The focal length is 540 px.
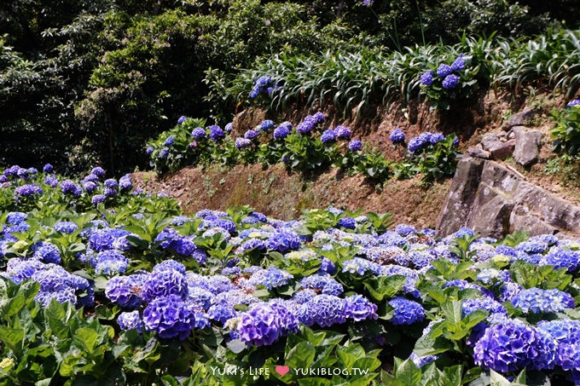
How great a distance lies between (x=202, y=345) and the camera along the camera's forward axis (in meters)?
2.01

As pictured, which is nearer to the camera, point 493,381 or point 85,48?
point 493,381

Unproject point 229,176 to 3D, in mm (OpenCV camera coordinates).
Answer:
(-841, -227, 7508)

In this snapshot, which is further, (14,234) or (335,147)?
(335,147)

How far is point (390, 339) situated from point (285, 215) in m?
4.38

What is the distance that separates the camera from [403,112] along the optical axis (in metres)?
6.46

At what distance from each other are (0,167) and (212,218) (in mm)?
6269

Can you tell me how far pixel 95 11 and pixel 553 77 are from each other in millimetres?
9146

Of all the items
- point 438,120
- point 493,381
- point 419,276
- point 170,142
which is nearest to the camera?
point 493,381

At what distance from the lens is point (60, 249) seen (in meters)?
2.75

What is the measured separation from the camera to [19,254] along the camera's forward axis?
2.72 meters

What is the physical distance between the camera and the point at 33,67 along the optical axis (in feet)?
33.4

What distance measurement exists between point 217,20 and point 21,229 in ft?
27.2

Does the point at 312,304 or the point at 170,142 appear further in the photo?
the point at 170,142

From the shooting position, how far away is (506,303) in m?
2.19

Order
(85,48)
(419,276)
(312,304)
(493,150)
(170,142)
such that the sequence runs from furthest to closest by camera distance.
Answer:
(85,48)
(170,142)
(493,150)
(419,276)
(312,304)

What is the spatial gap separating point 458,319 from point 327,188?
4461mm

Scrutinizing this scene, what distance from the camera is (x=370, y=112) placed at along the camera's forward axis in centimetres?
679

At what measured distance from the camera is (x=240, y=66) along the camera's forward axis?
962 centimetres

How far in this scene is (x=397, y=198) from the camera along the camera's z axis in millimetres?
5766

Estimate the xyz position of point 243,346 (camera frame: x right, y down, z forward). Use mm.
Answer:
(-165, 544, 1903)

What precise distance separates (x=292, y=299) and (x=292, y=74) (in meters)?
5.95

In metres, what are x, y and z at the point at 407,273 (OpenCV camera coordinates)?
(0.58, 0.40, 2.66)
